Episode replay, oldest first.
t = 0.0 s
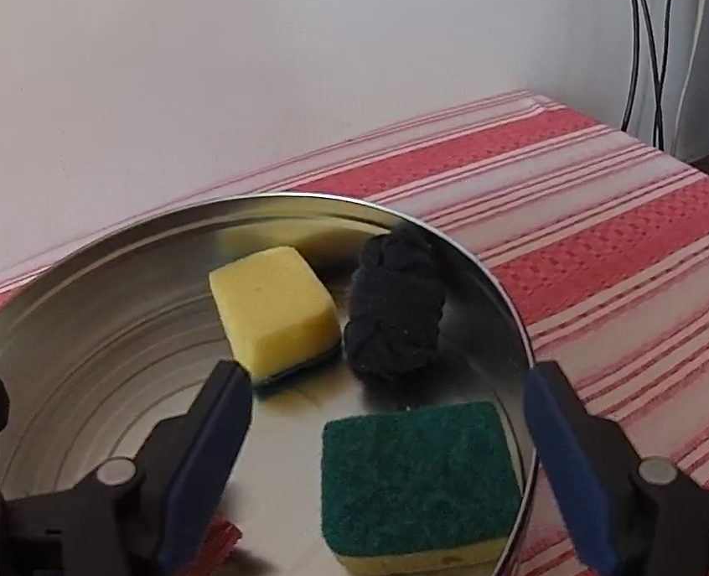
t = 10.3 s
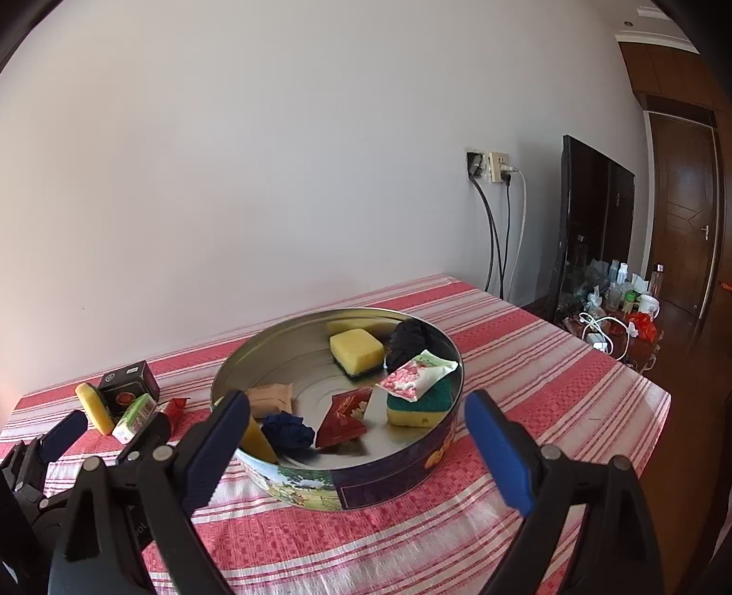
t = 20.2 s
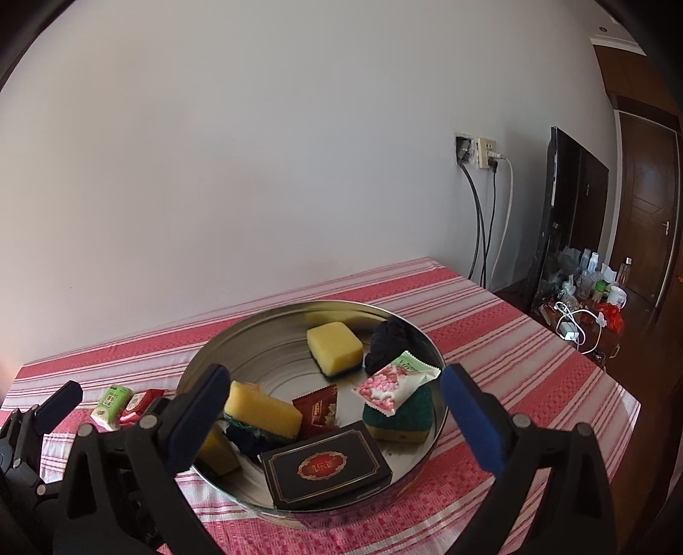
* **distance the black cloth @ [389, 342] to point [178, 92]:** 19.7 in
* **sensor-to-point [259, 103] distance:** 13.6 in
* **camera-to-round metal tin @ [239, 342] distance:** 12.5 in
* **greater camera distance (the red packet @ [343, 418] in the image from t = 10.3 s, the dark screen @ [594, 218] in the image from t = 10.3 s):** the dark screen
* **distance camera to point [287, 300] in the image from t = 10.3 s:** 21.6 in
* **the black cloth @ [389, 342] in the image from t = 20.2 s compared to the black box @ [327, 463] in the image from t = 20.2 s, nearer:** the black box
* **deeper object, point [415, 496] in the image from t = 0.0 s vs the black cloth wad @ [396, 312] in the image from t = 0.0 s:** the black cloth wad @ [396, 312] in the image from t = 0.0 s
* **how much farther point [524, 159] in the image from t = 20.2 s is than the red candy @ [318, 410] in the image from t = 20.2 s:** 15.7 in
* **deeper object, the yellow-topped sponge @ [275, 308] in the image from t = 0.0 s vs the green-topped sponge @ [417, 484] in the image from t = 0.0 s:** the yellow-topped sponge
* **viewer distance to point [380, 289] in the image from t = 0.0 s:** 8.5 in
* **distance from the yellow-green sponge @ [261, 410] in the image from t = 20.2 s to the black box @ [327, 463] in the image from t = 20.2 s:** 2.7 in
